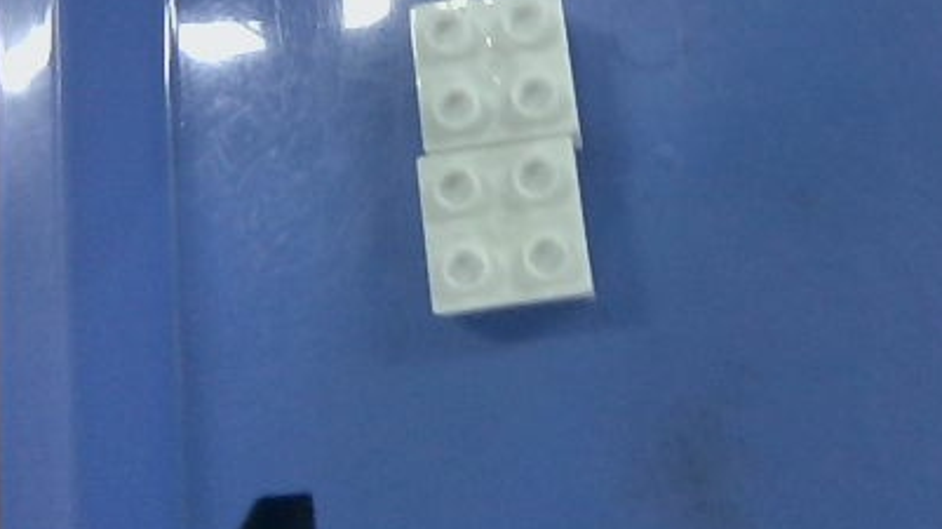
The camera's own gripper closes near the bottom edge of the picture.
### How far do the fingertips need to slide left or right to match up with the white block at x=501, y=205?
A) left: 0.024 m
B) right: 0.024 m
A) left: 0.024 m

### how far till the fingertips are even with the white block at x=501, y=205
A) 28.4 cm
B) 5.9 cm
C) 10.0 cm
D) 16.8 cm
B) 5.9 cm

